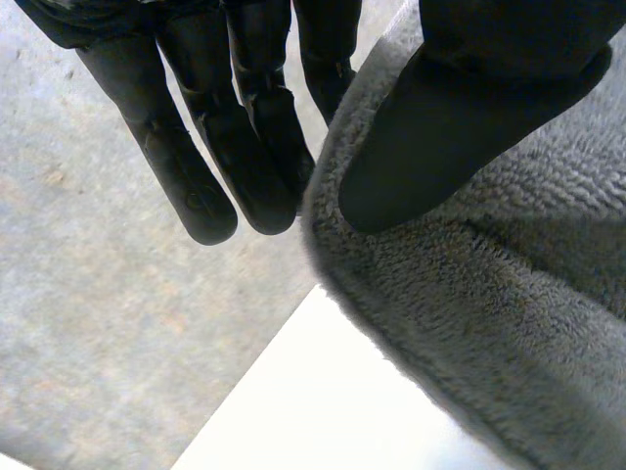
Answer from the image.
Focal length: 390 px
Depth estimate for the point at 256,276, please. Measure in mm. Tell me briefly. Measured from the camera, the point at 256,276 is 657mm away.
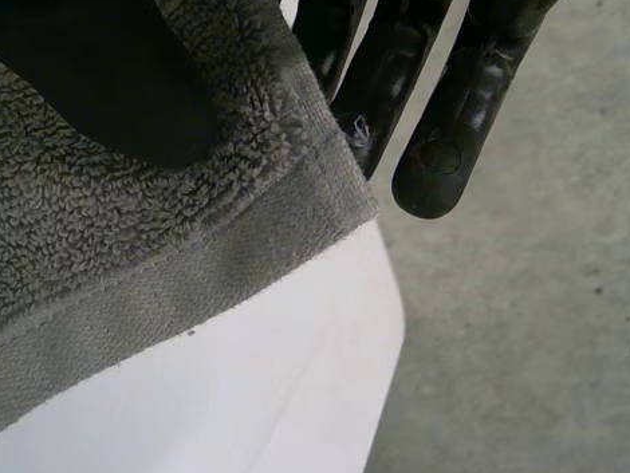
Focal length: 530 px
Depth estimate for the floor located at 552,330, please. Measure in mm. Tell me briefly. Measured from the camera, the floor located at 552,330 is 637mm away.
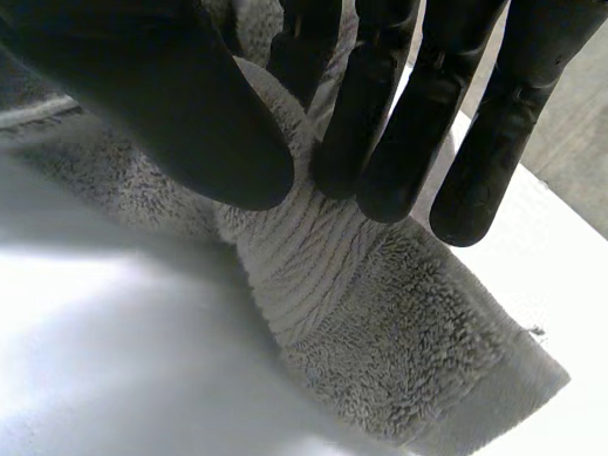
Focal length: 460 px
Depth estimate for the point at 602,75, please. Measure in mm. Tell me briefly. Measured from the camera, the point at 602,75 is 575mm away.
